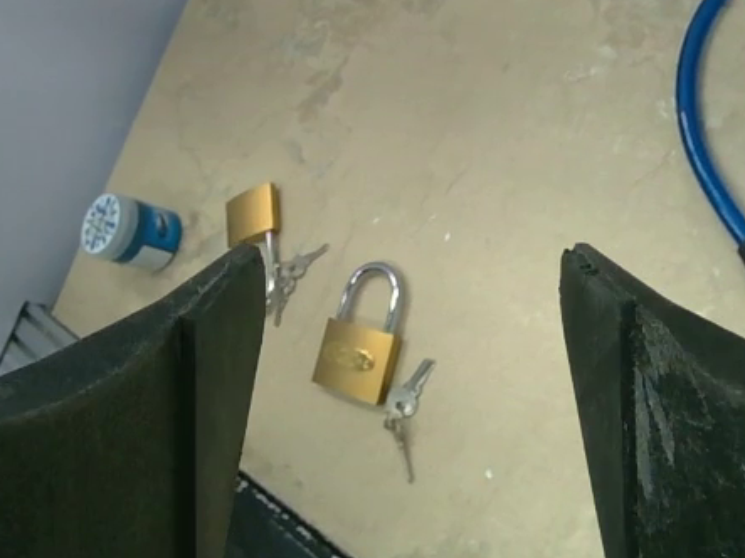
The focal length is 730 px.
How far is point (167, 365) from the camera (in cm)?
9.0
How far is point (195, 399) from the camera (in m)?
0.102
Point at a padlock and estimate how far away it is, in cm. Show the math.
Pixel: (355, 367)
Endpoints: (347, 395), (383, 263)
Apparent size = sqrt((383 - 347)^2 + (395 - 263)^2) = 137 px
Actual size: about 10.1 cm
Depth = focal length * actual size / apparent size = 730 * 10.1 / 137 = 53.8 cm
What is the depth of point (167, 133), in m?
0.797
